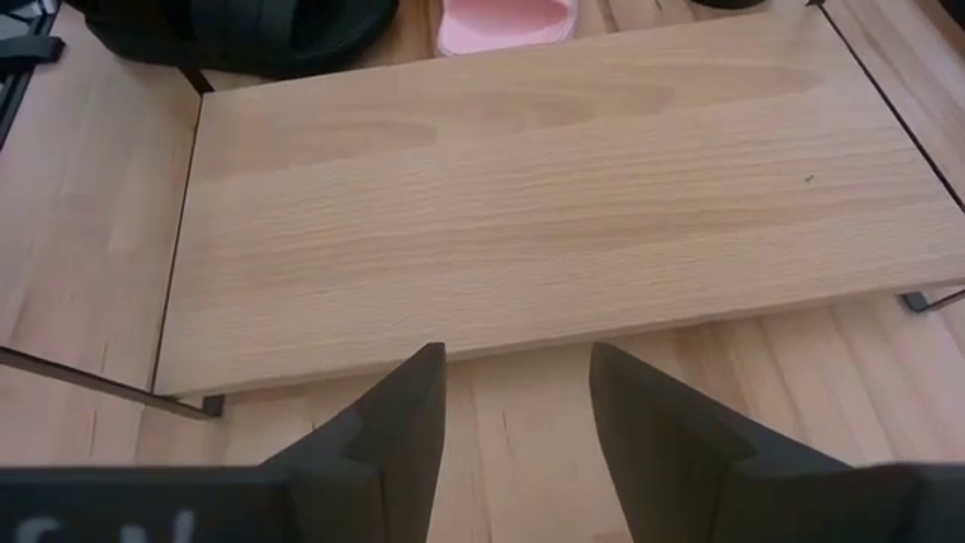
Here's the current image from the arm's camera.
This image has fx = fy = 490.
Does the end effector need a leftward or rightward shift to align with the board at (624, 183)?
Right, judging by the image.
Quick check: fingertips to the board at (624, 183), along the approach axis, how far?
Still 16.6 cm.
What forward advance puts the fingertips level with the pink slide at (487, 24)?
Around 30.3 cm to go.
